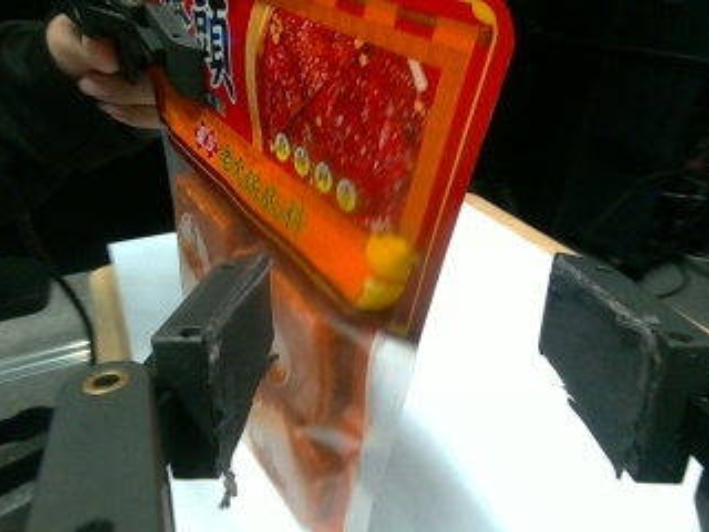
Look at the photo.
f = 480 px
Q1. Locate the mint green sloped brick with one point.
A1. Not found.

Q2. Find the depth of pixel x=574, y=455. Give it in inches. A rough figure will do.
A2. 14

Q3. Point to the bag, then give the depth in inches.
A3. x=335, y=145, 5 inches

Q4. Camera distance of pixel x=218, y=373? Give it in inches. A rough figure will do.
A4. 3

